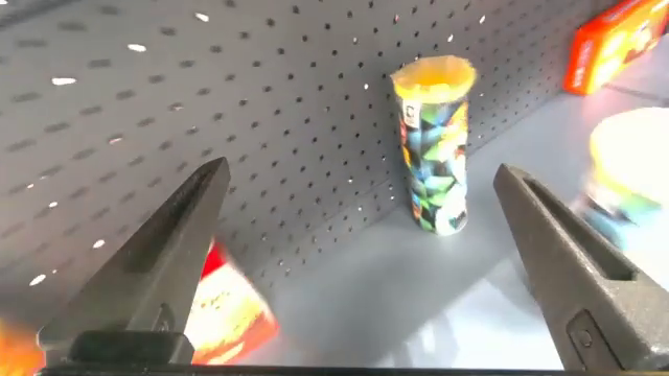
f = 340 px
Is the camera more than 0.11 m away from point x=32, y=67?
yes

